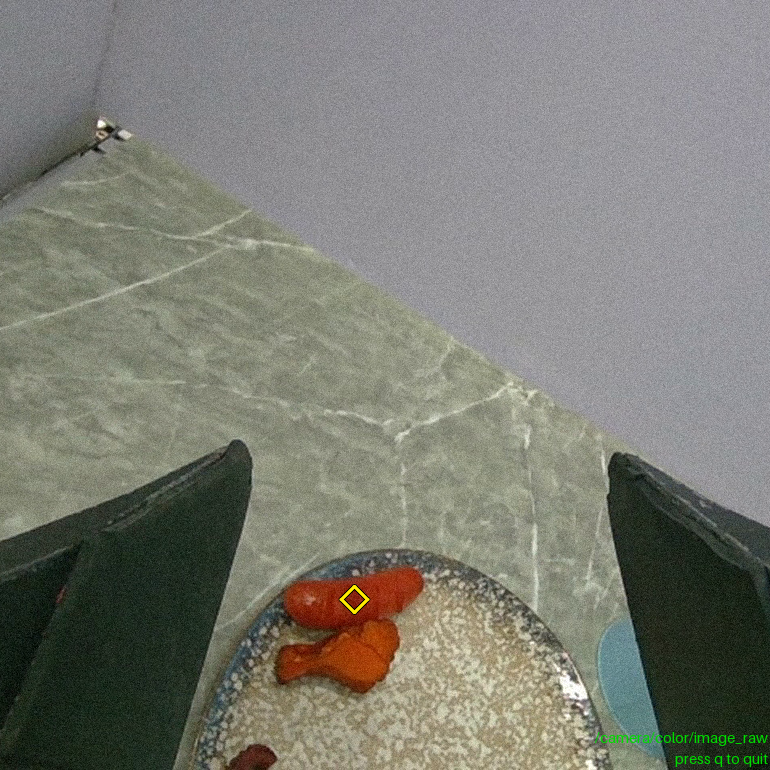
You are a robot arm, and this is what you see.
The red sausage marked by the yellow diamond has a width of three centimetres.
